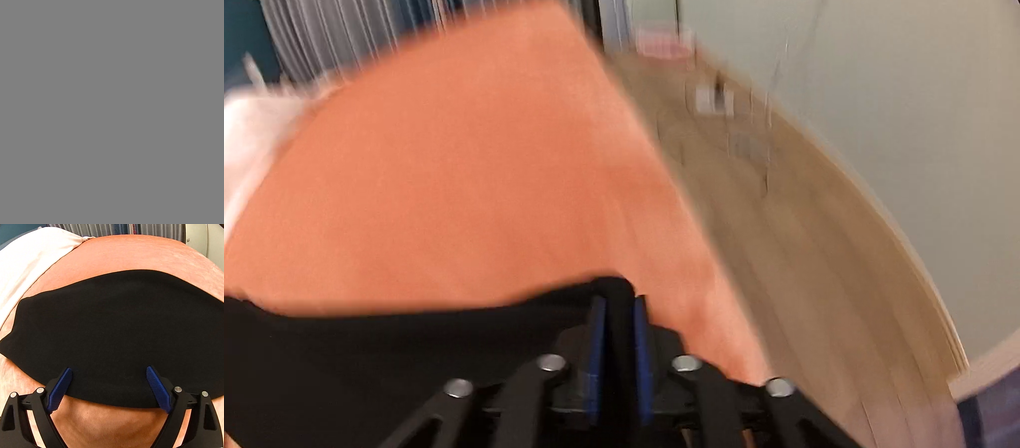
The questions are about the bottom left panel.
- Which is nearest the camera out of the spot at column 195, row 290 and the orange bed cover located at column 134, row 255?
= spot at column 195, row 290
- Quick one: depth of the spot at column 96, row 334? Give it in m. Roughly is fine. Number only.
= 0.13
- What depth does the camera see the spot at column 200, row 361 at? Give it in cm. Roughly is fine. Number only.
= 9
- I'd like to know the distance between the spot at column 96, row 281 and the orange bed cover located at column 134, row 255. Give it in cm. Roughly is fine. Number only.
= 26
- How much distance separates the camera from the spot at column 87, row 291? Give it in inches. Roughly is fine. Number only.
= 6
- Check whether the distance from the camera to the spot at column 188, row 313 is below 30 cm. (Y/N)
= Y
